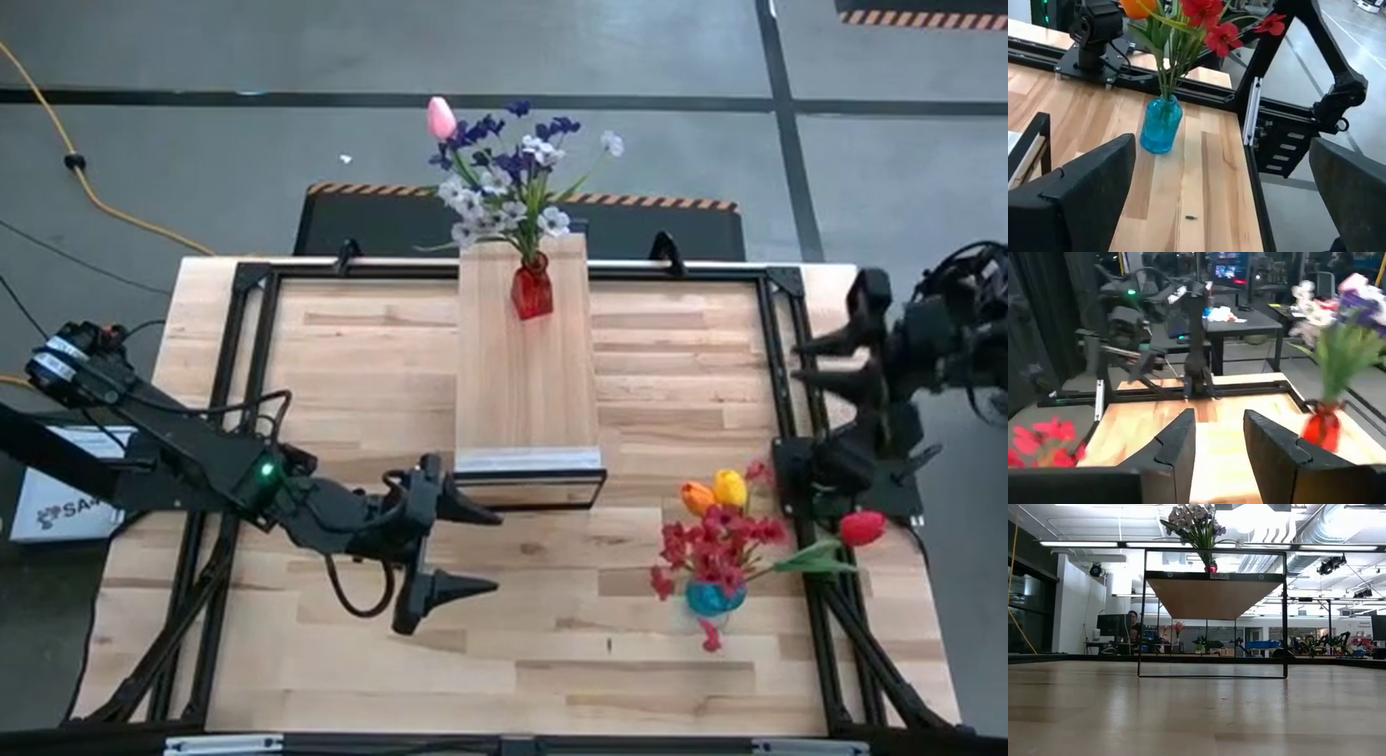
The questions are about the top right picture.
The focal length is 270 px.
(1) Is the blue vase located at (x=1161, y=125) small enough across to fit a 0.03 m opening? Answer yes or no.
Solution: no
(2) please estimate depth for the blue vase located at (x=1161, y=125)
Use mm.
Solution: 472
